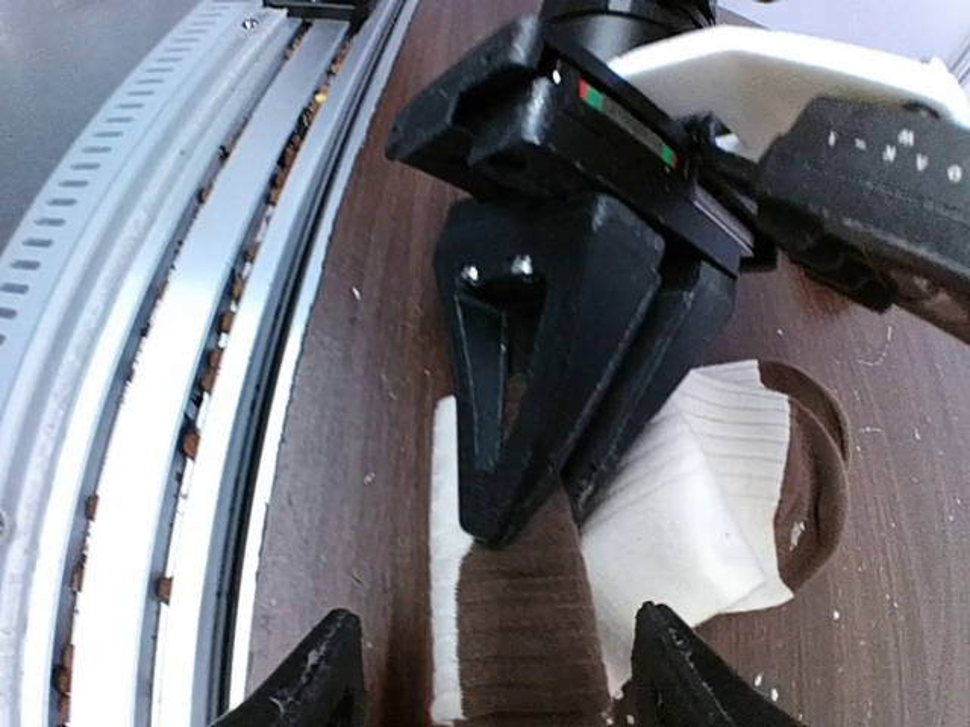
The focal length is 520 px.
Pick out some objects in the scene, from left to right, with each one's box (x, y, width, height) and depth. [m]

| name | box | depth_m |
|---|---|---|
| silver metal rail | [71, 23, 276, 704] | 0.125 |
| silver metal rail | [153, 23, 199, 704] | 0.106 |
| silver metal rail | [227, 0, 193, 707] | 0.206 |

